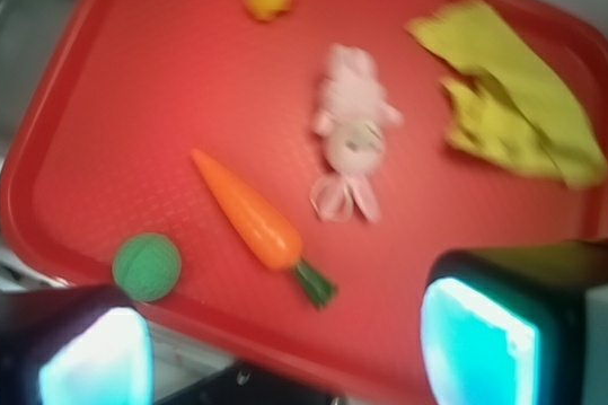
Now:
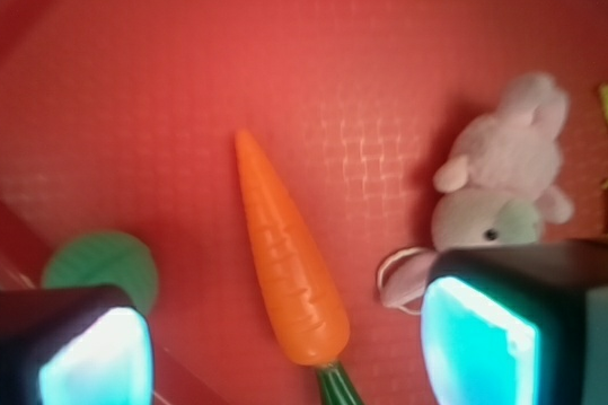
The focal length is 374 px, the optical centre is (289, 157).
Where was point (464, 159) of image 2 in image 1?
[325, 112]
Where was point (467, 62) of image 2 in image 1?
[313, 53]
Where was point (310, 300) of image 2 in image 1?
[265, 225]
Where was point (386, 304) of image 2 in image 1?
[320, 215]
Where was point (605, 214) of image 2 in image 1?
[448, 106]
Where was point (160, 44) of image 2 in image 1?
[129, 121]
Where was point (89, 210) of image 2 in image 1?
[125, 234]
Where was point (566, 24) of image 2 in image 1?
[369, 0]
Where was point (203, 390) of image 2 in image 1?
[235, 316]
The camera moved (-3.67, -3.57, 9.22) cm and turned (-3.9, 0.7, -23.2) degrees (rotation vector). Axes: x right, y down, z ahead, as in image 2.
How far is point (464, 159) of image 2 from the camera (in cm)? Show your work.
Same point in image 1: (325, 112)
Lens distortion: small
Corrected for the turn = (325, 112) rotated by (3.9, -0.7, 23.2) degrees = (341, 104)
Parallax in x = 341 − 464 = -123 px
Pixels from centre = 341 − 289 = 52 px
Depth = (focal length × move right − pixels from centre × move ahead) / parallax = (374 × (-3.67) − 52 × 9.22) / (-123) = (-1372.58 − 479.44) / (-123) = -1852.02 / (-123) = 15.1 cm
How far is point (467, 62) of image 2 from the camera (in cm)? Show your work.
Same point in image 1: (313, 53)
Lens distortion: small
Corrected for the turn = (313, 53) rotated by (3.9, -0.7, 23.2) degrees = (354, 43)
Parallax in x = 354 − 467 = -113 px
Pixels from centre = 354 − 289 = 65 px
Depth = (focal length × move right − pixels from centre × move ahead) / parallax = (374 × (-3.67) − 65 × 9.22) / (-113) = (-1372.58 − 599.3) / (-113) = -1971.88 / (-113) = 17.5 cm
